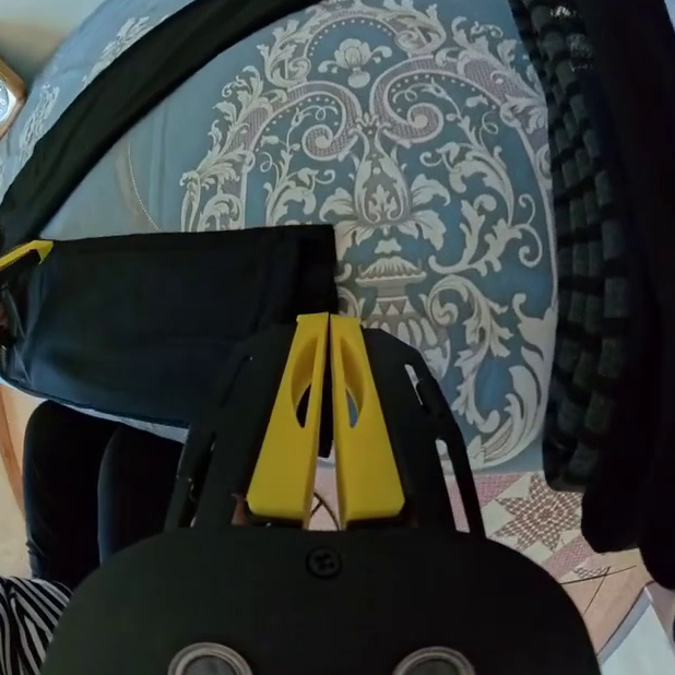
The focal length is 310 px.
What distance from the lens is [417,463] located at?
0.07 meters

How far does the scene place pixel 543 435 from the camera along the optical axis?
15.5 cm

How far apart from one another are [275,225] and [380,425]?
0.17 metres

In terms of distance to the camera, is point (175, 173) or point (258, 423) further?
point (175, 173)

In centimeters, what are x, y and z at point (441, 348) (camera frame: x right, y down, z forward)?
(6.1, 0.7, 17.5)

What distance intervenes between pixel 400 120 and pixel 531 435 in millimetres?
218

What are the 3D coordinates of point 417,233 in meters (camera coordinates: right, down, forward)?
(0.049, -0.062, 0.175)

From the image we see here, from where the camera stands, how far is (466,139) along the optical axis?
0.16 m

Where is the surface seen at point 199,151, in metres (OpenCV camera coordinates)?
(-0.121, -0.164, 0.225)

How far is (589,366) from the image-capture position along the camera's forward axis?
0.366 feet

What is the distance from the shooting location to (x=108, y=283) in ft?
0.83

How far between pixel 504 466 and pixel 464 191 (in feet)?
0.57

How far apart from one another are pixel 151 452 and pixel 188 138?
12.20 inches

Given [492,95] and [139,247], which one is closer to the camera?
[492,95]

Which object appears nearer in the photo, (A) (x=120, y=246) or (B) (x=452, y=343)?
(B) (x=452, y=343)

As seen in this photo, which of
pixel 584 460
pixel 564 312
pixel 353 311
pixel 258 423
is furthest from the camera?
pixel 353 311

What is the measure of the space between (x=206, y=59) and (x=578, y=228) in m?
0.36

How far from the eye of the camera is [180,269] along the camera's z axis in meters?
0.23

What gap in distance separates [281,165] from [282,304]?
4.06 inches

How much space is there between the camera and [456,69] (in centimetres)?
15.9

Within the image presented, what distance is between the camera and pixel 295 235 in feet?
0.64

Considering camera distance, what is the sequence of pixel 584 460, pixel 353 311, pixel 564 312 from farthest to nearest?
pixel 353 311, pixel 564 312, pixel 584 460

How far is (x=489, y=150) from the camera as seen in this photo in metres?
0.16
